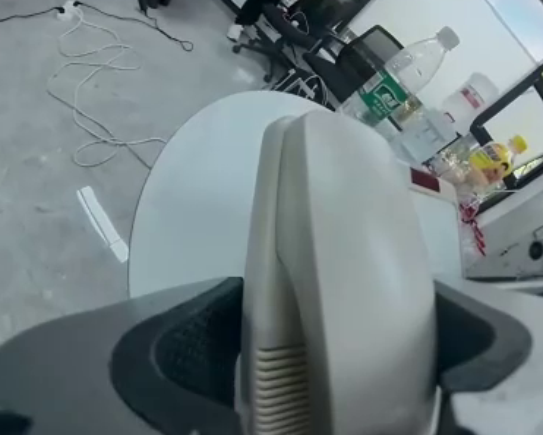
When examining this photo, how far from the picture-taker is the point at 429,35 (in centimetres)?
127.4

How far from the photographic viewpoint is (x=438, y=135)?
53.12 inches

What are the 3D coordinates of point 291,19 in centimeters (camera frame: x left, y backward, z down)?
(-8.9, -147.5, -172.6)

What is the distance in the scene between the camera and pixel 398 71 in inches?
8.46

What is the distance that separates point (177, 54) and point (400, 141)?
1.821 metres

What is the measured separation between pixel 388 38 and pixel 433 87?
0.753 meters

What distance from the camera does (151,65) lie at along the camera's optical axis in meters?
1.016

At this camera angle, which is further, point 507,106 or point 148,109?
point 507,106

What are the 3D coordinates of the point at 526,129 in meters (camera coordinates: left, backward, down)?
(-2.426, -1.129, -0.722)

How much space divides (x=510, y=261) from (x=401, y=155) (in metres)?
1.379

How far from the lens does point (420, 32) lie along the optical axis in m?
1.307

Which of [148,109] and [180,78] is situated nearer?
[148,109]

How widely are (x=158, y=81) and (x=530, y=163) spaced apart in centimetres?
321.7

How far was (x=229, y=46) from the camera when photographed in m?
1.548

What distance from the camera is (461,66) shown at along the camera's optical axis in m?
1.256

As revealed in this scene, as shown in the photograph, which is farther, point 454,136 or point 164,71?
point 454,136

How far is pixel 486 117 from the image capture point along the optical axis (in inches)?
51.72

